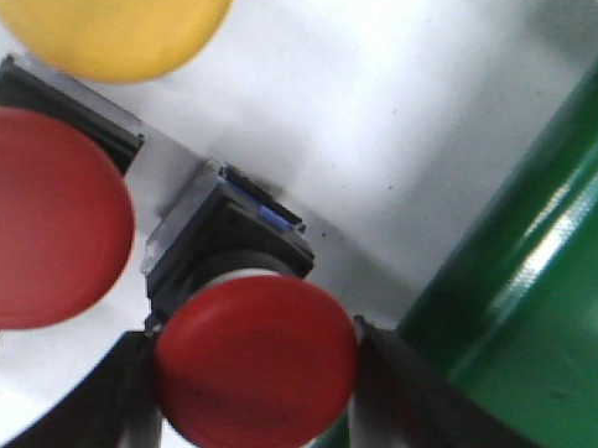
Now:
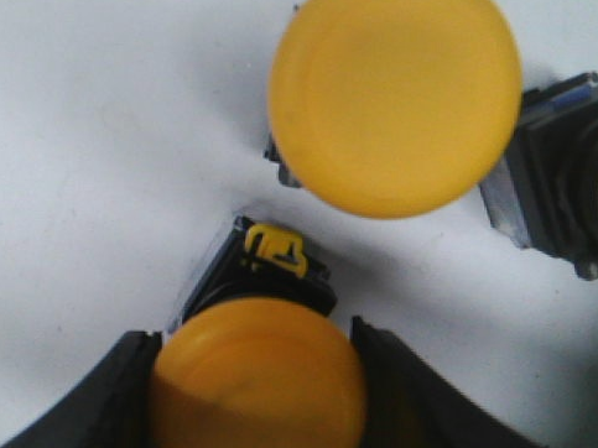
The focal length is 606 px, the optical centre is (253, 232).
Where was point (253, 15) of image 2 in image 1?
out of view
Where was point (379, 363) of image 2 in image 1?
on the gripper
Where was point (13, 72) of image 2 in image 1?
out of view
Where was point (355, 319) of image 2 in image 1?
on the gripper
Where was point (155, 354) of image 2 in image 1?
on the gripper
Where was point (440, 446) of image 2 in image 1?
on the gripper
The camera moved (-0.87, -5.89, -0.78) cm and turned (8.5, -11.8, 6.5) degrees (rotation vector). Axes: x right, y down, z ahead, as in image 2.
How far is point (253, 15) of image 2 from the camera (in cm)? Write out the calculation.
Same point in image 1: out of view, so can't triangulate
Estimated depth ≈ 15.9 cm
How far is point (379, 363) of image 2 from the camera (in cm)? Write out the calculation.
Same point in image 1: it moves with the camera, so can't triangulate
Estimated depth ≈ 10.9 cm
